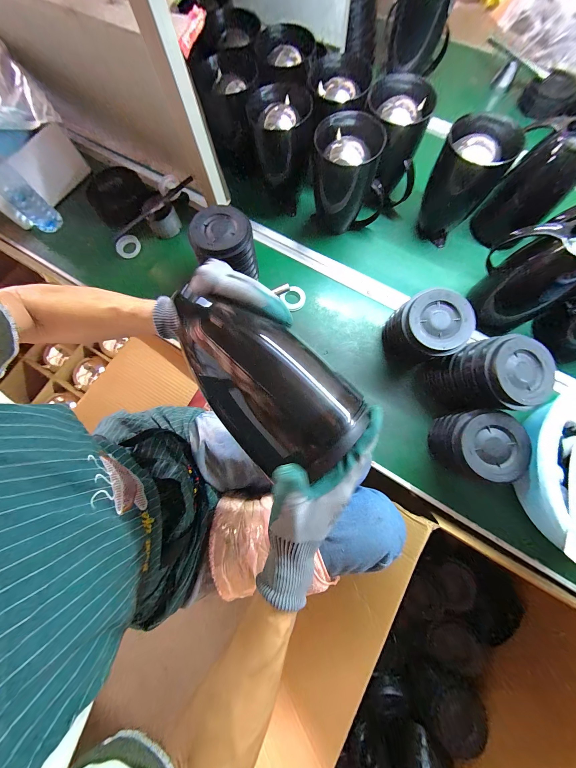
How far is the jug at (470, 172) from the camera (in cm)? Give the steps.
Edges: (503, 117), (422, 238)
Physical size ≈ 31.8 cm
Apparent size = √((503 − 422)² + (238 − 117)²) = 146 px
Focal length ≈ 250 px
Distance = focal length × physical size ÷ apparent size = 250 × 31.8 ÷ 146 = 54.5 cm
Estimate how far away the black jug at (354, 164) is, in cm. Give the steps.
Edges: (360, 110), (326, 233)
Physical size ≈ 28.0 cm
Apparent size = √((360 − 326)² + (233 − 110)²) = 128 px
Distance = focal length × physical size ÷ apparent size = 250 × 28.0 ÷ 128 = 54.7 cm
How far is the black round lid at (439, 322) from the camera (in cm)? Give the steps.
Edges: (403, 323), (475, 323)
Physical size ≈ 13.0 cm
Apparent size = 475 − 403 = 72 px
Distance = focal length × physical size ÷ apparent size = 250 × 13.0 ÷ 72 = 45.1 cm
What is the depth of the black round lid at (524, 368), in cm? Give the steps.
Edges: (520, 334), (520, 410)
Physical size ≈ 12.2 cm
Apparent size = 410 − 334 = 76 px
Distance = focal length × physical size ÷ apparent size = 250 × 12.2 ÷ 76 = 40.1 cm
